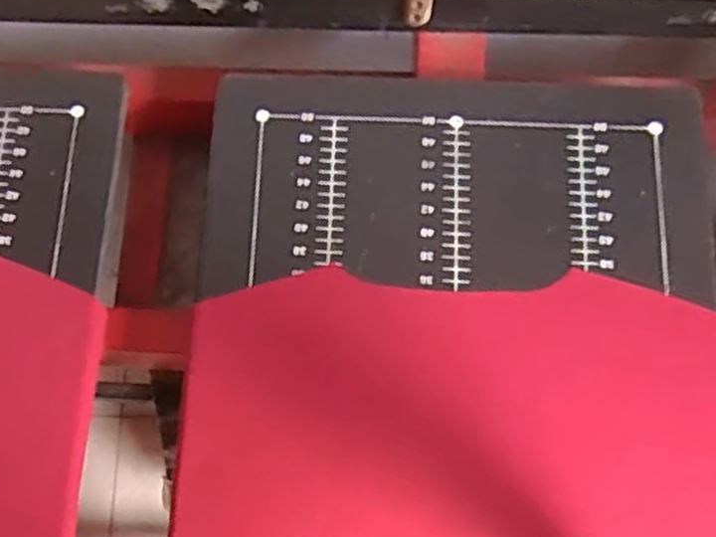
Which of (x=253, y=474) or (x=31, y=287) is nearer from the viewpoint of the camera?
(x=253, y=474)

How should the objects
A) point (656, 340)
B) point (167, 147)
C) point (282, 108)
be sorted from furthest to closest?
1. point (167, 147)
2. point (282, 108)
3. point (656, 340)

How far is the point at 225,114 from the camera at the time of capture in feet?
2.182

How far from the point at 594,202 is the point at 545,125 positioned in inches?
3.05

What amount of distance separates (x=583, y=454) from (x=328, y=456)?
18.5cm

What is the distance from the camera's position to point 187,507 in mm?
532

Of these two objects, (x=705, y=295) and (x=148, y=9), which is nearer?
(x=705, y=295)

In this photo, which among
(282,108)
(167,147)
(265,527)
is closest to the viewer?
(265,527)

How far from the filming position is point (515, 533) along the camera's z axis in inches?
21.50

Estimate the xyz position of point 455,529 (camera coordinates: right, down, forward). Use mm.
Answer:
(70, 189, 546)

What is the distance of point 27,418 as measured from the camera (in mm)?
559

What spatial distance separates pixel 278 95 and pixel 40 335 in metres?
0.279

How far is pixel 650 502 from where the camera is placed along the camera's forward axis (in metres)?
0.561

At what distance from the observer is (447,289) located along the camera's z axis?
61.7 centimetres

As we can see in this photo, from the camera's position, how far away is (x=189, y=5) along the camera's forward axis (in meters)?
0.711

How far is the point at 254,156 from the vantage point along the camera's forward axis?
2.155 feet

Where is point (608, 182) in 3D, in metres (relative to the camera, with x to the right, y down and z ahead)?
(0.198, -0.065, 0.663)

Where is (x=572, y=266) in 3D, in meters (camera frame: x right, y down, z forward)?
(0.165, 0.002, 0.631)

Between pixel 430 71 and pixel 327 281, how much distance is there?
0.235 meters

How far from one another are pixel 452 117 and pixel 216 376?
0.294 m

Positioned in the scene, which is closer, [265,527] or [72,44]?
[265,527]

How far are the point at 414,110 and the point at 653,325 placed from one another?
10.16 inches

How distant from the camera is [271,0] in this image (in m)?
0.706
